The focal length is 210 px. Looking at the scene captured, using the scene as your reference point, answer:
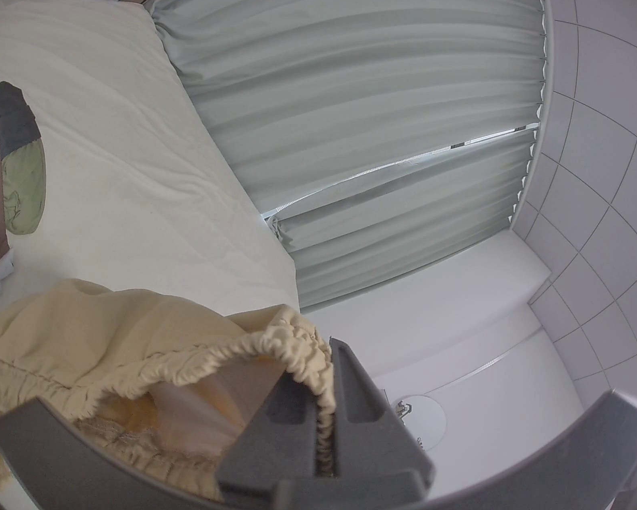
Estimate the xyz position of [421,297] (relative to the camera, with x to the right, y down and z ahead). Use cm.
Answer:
(109.8, 46.9, 209.6)

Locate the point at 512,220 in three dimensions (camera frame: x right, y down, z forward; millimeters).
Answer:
(2406, -369, 1971)

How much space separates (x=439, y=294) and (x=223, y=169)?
7.453 ft

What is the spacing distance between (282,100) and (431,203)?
1345 mm

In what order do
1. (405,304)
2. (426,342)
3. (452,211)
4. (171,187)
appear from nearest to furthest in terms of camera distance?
(171,187) → (452,211) → (426,342) → (405,304)

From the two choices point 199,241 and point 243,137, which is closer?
point 199,241

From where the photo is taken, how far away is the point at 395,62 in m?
0.777

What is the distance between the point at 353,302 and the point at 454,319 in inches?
42.87

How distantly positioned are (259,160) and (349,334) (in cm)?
186.4

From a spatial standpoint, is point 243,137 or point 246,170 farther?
point 246,170

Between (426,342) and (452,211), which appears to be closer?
(452,211)

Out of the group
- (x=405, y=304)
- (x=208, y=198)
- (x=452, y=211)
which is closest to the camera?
(x=208, y=198)

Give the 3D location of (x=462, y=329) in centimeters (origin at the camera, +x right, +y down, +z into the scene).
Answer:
(144.7, 77.8, 180.6)

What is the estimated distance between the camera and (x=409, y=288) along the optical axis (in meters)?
2.168

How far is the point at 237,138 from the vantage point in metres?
0.997

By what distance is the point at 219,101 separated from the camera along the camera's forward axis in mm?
825

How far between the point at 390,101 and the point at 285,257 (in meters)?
1.275

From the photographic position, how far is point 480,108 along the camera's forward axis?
0.994 meters

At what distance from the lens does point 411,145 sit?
1176 millimetres

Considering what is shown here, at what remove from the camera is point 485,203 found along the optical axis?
5.417 feet

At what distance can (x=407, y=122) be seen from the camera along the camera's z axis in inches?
41.48

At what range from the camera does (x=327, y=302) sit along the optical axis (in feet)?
7.602

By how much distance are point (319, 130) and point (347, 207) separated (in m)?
0.568
